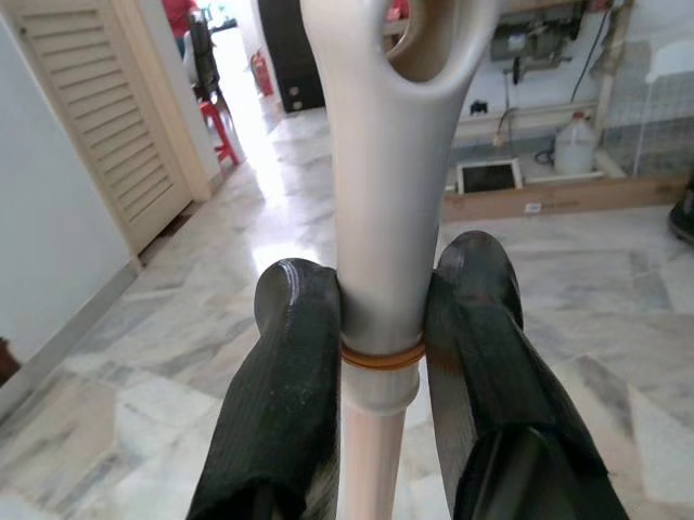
Range to point (x=378, y=78)?
=> Approximately 63mm.
how far is point (x=341, y=125) from point (x=389, y=257) in real life
=> My estimate is 26mm.
distance camera point (x=668, y=287)
=> I'd estimate 1181mm.
Is point (x=105, y=385) nearer to the camera than point (x=363, y=494), or the other way round?
=> Point (x=363, y=494) is the nearer one.
What's the as-the-crow-flies distance from point (x=668, y=287) to point (x=128, y=368)?
=> About 1547mm, straight-line.
Give me the range from the camera to point (x=389, y=257).
=> I'd estimate 84mm.
Between point (x=128, y=368) and point (x=341, y=125), which is further from where the shot was taken?
=> Point (x=128, y=368), by depth.
If you measured straight from point (x=363, y=494) to point (x=105, y=385) with a ruler, what would you get?
=> Approximately 1376mm.
